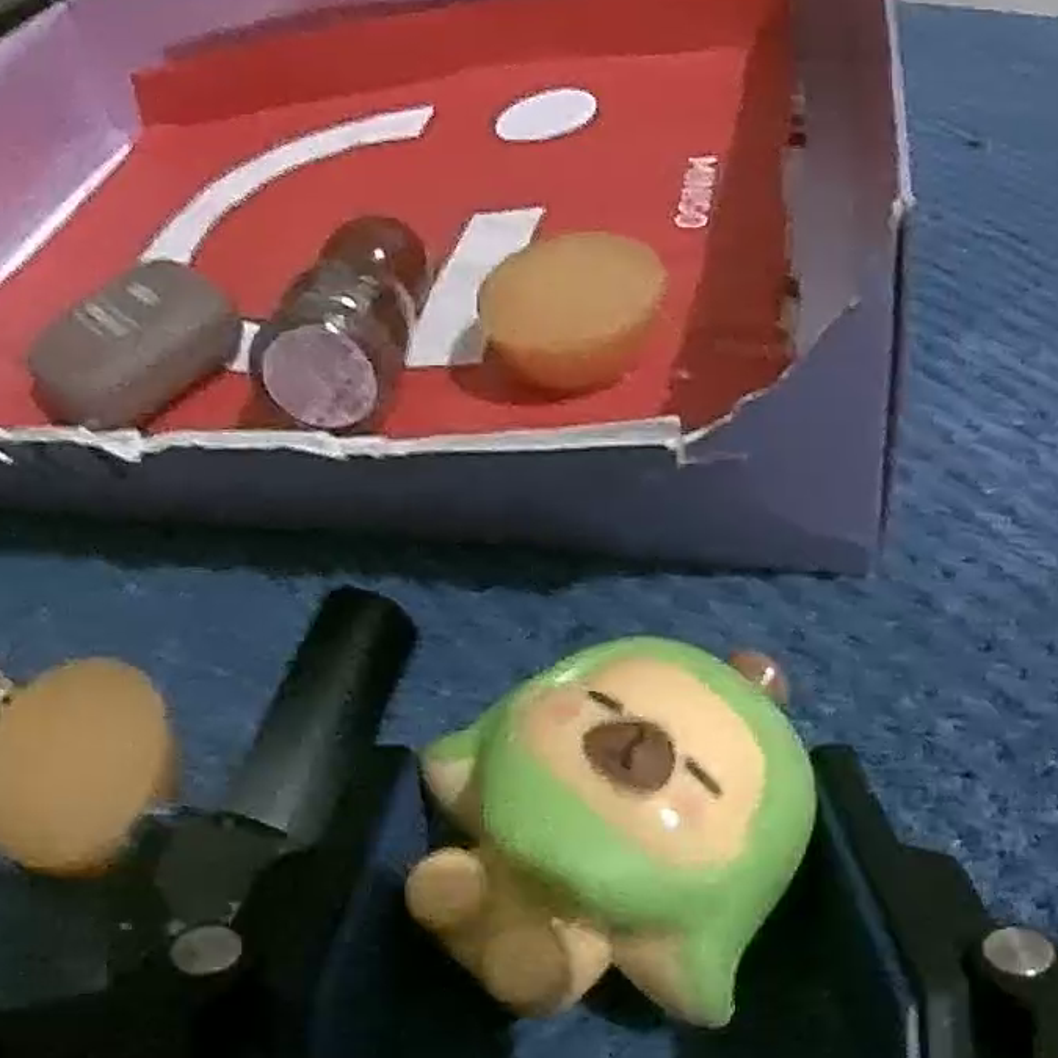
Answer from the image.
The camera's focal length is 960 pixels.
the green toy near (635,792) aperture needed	40 mm.
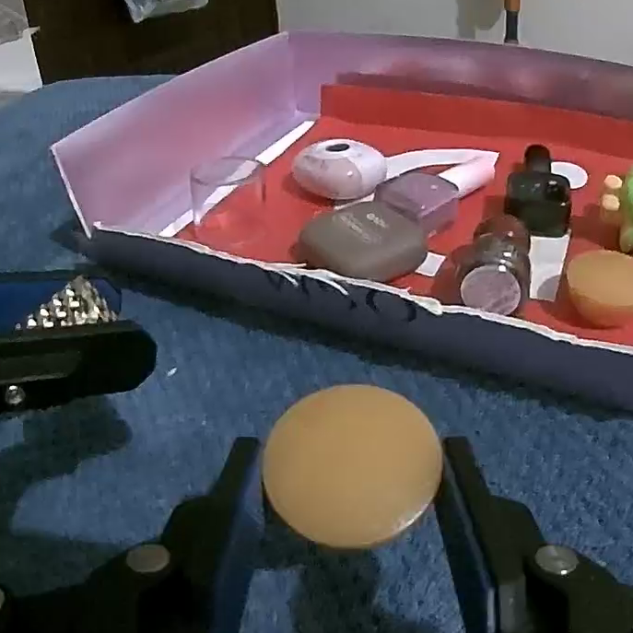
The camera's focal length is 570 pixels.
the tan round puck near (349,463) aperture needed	36 mm.
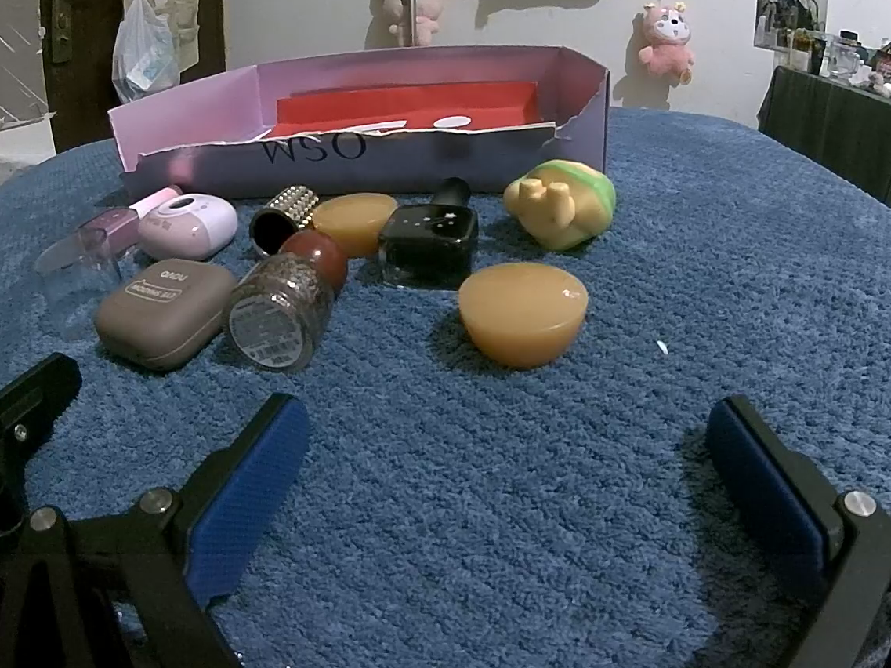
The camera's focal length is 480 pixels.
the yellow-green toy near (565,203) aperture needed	39 mm.
